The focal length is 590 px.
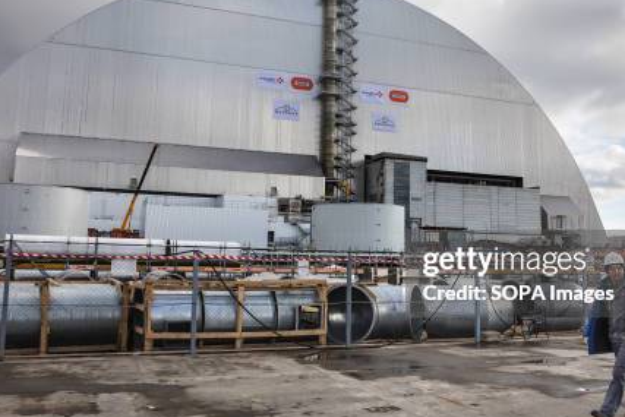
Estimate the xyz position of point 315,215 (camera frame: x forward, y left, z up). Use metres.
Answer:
(32.43, -0.17, -0.38)

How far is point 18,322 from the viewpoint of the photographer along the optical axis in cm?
1076

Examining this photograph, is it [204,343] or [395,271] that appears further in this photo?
[395,271]

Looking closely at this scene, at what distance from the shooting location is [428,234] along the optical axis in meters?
40.0

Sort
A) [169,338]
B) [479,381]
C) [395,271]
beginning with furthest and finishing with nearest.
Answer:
[395,271] > [169,338] > [479,381]

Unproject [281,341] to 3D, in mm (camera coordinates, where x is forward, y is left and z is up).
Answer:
(12453, 636, -2769)

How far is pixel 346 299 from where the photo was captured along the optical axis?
12.9m

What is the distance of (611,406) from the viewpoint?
626 centimetres

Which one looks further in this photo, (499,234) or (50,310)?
(499,234)

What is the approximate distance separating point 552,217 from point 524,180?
3542 mm

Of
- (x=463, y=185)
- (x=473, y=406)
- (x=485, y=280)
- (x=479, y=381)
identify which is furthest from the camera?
(x=463, y=185)

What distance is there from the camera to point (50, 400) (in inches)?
276

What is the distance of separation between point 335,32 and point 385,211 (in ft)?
54.3

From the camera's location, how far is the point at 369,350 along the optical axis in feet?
38.1

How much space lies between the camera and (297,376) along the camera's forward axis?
8.75m

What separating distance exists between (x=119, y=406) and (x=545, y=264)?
59.6 ft

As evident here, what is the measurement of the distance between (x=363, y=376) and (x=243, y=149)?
3096 centimetres

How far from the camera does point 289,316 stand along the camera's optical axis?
12.2 metres

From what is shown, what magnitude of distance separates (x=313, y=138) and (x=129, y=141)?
483 inches

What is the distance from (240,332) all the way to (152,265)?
7.95 metres

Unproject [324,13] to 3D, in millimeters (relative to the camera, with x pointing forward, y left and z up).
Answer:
(41728, -854, 14119)

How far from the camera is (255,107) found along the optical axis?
39287 millimetres
